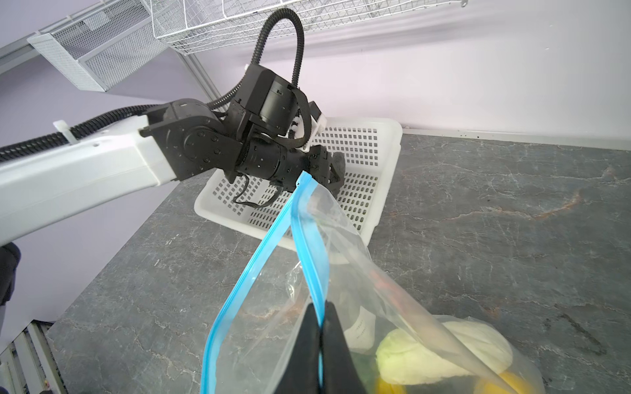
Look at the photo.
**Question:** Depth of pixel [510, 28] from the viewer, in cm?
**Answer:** 33.8 centimeters

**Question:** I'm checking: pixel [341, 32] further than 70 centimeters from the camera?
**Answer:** no

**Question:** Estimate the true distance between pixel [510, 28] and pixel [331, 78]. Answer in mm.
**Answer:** 333 millimeters

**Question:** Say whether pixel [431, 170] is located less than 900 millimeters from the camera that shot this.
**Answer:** yes

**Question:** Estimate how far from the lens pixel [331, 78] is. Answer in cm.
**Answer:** 54.2 centimeters

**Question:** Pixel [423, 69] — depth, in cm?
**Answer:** 43.4 centimeters

